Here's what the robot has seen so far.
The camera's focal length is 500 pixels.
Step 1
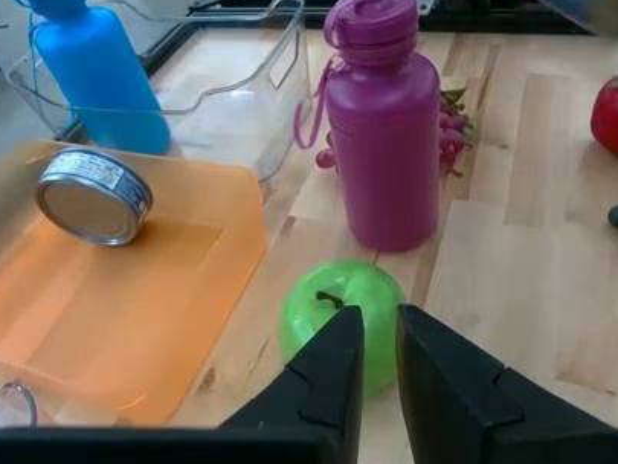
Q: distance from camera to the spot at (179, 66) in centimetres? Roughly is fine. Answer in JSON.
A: {"estimate_cm": 65}
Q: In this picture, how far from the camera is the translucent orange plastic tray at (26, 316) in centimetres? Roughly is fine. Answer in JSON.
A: {"estimate_cm": 40}
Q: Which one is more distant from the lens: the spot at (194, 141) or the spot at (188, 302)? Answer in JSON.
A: {"estimate": "spot at (194, 141)"}
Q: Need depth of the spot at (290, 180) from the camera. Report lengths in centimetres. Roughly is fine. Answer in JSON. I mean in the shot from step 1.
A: {"estimate_cm": 46}
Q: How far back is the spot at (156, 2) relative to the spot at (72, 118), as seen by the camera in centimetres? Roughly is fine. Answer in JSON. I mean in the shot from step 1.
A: {"estimate_cm": 261}
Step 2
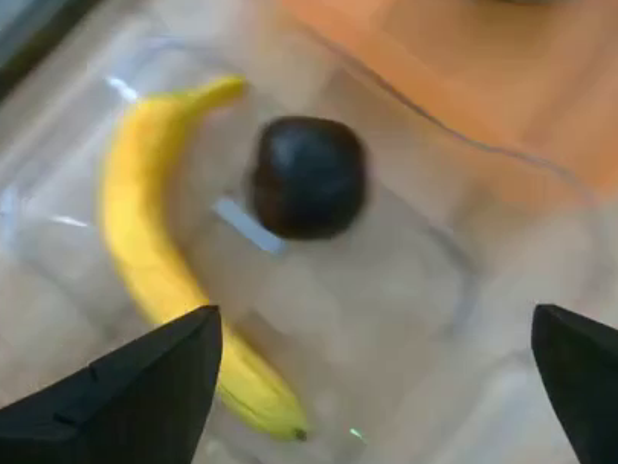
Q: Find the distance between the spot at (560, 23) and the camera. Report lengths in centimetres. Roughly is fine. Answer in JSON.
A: {"estimate_cm": 25}
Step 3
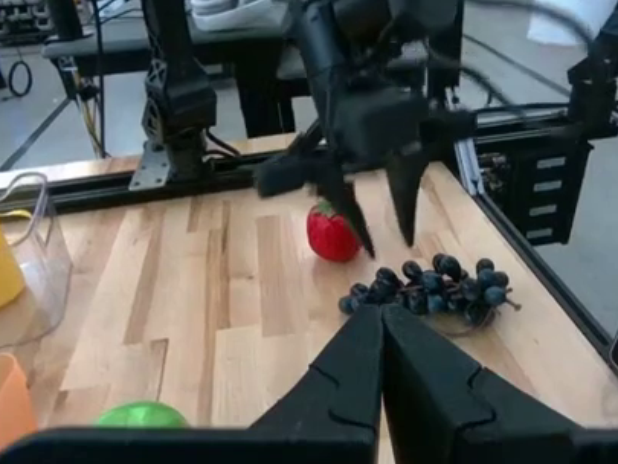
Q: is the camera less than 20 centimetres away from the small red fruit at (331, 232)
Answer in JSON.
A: {"estimate": false}
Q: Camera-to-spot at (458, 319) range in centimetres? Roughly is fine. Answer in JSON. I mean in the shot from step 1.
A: {"estimate_cm": 33}
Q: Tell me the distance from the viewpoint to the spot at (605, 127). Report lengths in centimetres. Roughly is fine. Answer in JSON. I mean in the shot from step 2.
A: {"estimate_cm": 24}
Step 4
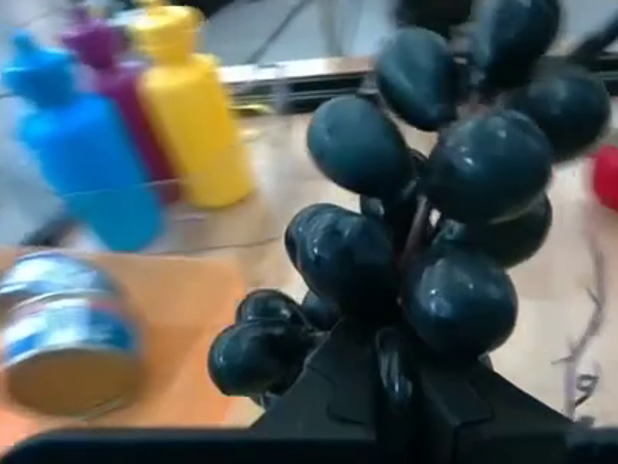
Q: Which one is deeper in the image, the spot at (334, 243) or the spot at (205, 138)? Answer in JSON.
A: {"estimate": "spot at (205, 138)"}
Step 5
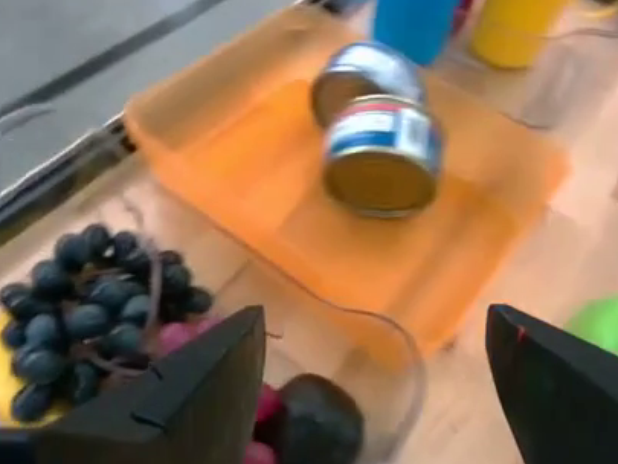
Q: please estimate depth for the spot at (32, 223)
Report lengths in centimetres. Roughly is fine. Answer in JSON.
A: {"estimate_cm": 35}
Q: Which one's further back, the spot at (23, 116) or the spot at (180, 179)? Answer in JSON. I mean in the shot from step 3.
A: {"estimate": "spot at (23, 116)"}
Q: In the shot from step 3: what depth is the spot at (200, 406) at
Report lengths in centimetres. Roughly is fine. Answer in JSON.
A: {"estimate_cm": 40}
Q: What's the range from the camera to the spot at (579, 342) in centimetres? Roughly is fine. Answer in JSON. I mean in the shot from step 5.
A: {"estimate_cm": 8}
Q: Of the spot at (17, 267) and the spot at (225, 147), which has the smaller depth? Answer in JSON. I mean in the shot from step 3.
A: {"estimate": "spot at (17, 267)"}
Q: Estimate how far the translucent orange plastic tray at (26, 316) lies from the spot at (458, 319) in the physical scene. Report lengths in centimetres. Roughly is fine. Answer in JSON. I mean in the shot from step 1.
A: {"estimate_cm": 34}
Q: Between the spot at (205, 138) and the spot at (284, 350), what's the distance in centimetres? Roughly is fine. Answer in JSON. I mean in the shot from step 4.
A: {"estimate_cm": 38}
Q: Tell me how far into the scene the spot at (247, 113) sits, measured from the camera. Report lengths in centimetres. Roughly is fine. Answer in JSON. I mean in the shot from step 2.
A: {"estimate_cm": 27}
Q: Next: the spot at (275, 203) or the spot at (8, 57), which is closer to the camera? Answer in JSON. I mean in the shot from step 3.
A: {"estimate": "spot at (275, 203)"}
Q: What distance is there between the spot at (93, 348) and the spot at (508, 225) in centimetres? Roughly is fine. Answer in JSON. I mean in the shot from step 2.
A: {"estimate_cm": 22}
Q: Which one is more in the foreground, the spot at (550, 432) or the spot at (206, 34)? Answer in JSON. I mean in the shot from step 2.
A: {"estimate": "spot at (550, 432)"}
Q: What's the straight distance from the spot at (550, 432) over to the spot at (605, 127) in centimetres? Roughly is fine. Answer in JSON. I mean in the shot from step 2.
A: {"estimate_cm": 15}
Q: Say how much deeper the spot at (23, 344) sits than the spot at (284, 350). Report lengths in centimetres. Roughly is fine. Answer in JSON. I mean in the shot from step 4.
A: {"estimate_cm": 19}
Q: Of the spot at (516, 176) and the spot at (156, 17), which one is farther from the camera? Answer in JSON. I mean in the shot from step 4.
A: {"estimate": "spot at (156, 17)"}
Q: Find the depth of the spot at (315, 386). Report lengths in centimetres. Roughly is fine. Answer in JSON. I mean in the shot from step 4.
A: {"estimate_cm": 7}
